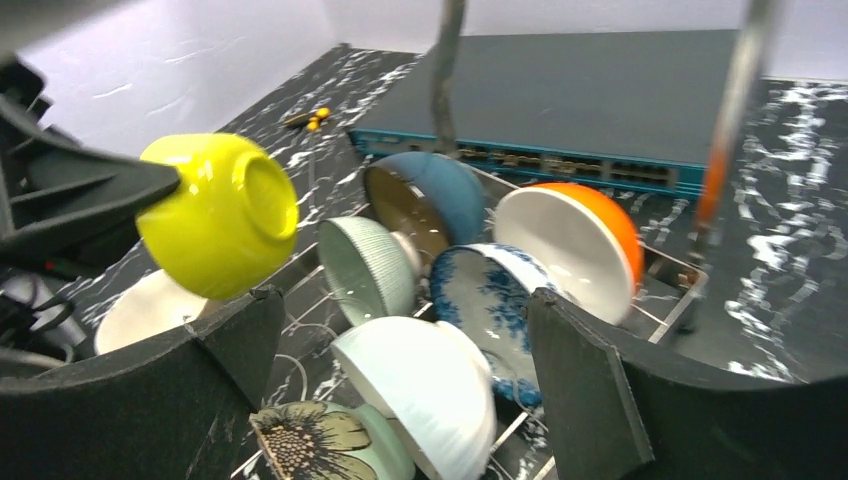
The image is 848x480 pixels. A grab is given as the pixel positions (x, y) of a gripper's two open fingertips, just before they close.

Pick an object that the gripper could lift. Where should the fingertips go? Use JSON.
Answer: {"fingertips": [[656, 306], [708, 306]]}

